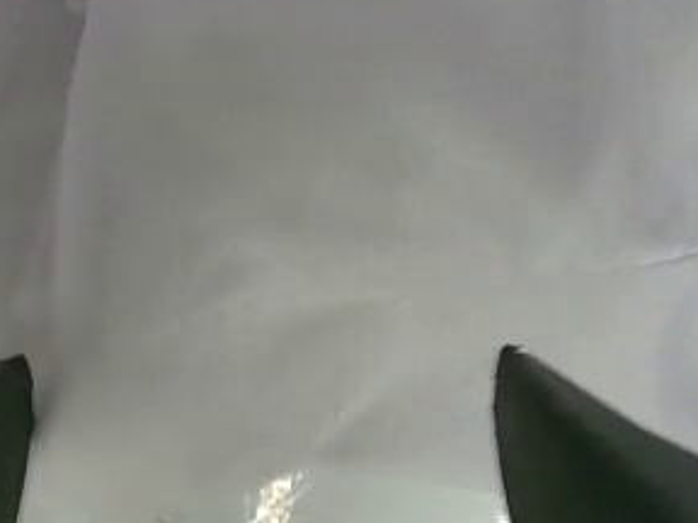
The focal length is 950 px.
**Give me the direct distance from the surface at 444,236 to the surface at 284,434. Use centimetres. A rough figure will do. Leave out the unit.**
6

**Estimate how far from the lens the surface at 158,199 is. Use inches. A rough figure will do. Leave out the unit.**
8

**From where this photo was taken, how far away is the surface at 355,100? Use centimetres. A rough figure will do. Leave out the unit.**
19

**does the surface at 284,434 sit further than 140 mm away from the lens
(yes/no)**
Yes.

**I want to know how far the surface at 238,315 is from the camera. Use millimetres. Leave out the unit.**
212

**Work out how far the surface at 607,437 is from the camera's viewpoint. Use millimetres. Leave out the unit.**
110

